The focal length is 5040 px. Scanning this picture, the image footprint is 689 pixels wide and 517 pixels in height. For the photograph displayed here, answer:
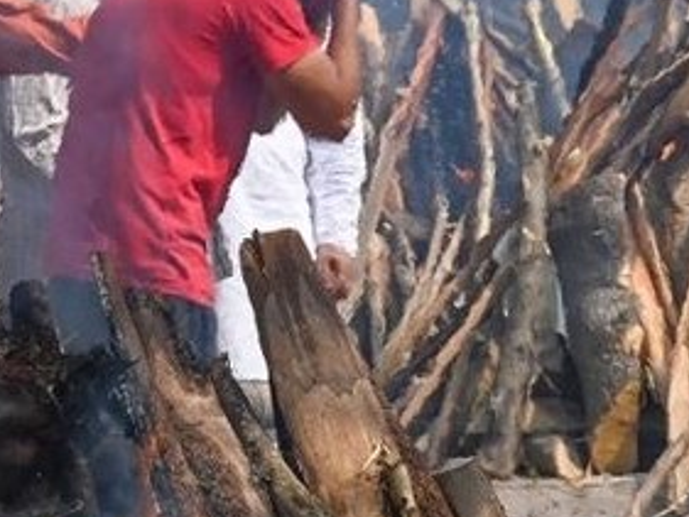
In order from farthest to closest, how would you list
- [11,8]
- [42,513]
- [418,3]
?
[418,3], [11,8], [42,513]

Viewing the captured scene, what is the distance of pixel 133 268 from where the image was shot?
12.8 m

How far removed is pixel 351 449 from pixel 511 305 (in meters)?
10.1

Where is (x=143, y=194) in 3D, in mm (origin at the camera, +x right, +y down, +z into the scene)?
(-510, -162, 12794)

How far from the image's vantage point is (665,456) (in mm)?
16645

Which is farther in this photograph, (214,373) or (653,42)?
(653,42)

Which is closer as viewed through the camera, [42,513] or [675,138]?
[42,513]

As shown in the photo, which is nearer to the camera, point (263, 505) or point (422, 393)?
point (263, 505)

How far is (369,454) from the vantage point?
34.1ft

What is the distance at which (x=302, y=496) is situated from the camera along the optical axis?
32.8 ft

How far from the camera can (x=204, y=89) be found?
1287 centimetres

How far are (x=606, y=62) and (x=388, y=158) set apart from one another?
280cm

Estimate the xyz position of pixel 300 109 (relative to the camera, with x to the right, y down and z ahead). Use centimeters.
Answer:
(-11, -38, 1277)

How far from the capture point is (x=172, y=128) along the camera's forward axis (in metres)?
12.8

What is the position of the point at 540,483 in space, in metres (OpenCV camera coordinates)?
(0.75, 0.86, 19.29)

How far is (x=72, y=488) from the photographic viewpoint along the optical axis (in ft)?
31.4

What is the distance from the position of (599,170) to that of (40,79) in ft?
19.2

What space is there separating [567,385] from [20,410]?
1117cm

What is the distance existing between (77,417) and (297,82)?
125 inches

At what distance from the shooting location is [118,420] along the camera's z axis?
31.5ft

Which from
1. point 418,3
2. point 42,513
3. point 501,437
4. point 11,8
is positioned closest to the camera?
point 42,513

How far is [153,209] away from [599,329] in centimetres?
756

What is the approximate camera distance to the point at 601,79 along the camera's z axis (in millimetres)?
21713
